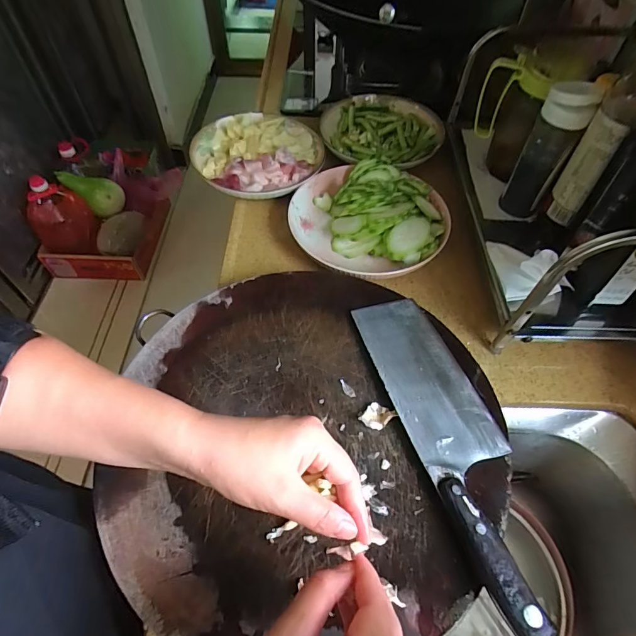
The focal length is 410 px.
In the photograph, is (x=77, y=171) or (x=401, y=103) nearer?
(x=401, y=103)

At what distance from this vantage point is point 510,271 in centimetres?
46.8

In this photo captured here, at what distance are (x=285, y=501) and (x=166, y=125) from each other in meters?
1.739

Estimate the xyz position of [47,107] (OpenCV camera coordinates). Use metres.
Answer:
(-0.900, -0.699, 1.374)

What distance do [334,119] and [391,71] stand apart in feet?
0.843

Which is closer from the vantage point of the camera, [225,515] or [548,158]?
[225,515]

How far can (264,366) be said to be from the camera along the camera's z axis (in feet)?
1.352

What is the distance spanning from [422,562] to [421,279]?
0.323m

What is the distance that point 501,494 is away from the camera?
1.140 ft

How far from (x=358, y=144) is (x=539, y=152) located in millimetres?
262

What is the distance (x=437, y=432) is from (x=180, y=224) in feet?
5.317

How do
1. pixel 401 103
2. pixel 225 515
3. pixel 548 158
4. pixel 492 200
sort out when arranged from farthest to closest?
pixel 401 103
pixel 492 200
pixel 548 158
pixel 225 515

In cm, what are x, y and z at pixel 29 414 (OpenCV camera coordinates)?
(-16.6, 5.5, 23.7)

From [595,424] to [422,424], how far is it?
0.710 ft

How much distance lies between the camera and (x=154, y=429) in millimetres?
239

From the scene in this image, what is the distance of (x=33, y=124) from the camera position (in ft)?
4.519

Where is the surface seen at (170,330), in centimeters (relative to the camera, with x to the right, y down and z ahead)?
(-15.3, 1.3, 42.8)

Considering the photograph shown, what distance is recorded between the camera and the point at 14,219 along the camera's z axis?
1299 mm

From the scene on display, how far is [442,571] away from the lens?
31.2cm

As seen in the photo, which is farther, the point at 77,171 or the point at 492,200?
the point at 77,171

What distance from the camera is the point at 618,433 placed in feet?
1.422

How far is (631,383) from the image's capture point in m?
0.451

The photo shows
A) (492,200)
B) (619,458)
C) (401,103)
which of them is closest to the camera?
(619,458)
